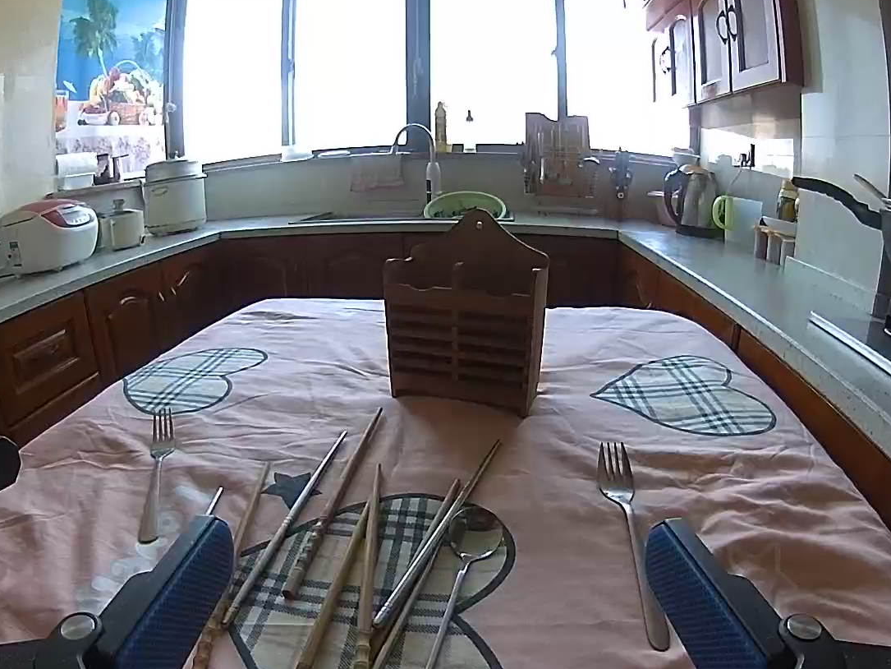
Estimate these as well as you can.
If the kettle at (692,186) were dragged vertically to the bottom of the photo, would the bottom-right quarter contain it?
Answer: yes
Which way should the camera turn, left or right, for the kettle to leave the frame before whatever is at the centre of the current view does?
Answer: left
